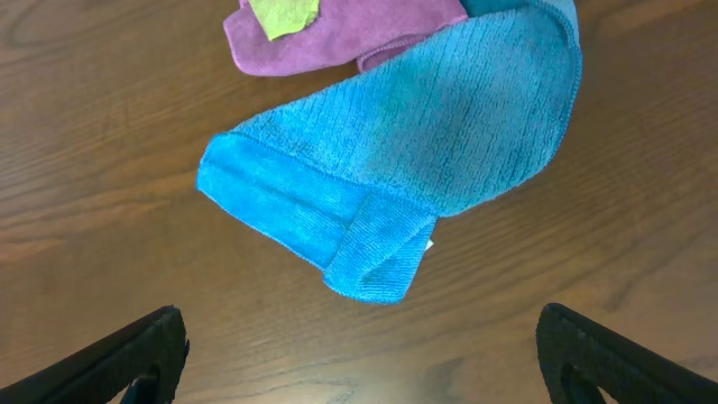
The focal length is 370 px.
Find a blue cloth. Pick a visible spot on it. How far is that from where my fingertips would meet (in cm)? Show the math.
Where the fingertips would meet: pixel (354, 334), depth ≈ 9.5 cm
Blue cloth: pixel (385, 153), depth ≈ 26.3 cm
Ahead = object depth − fingertip depth = 26.3 − 9.5 = 16.8 cm
Right of the fingertips ≈ 2.2 cm
Down from the fingertips ≈ -6.9 cm
Straight-line distance = √(ahead² + right² + down²) = √(16.8² + 2.2² + (-6.9)²) = 18.3 cm
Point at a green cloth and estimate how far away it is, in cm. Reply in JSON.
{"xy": [277, 26], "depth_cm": 27.2}
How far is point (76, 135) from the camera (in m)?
0.342
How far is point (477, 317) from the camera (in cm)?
24.5
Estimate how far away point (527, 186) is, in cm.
25.6
